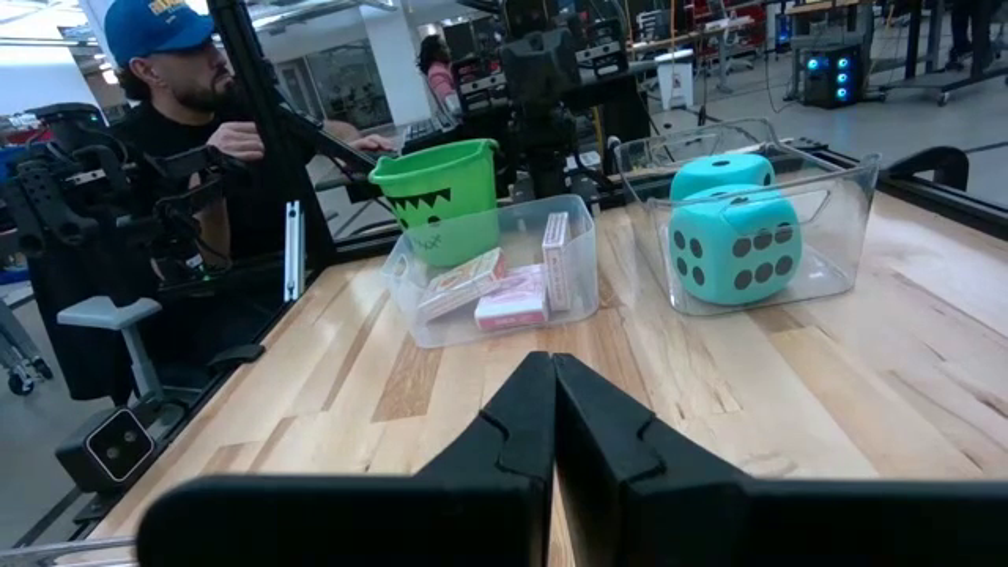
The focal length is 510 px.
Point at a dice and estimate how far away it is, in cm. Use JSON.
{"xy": [733, 233], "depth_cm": 39.9}
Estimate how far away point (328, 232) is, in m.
0.789
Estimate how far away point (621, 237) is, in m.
0.631
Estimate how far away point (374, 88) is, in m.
4.326
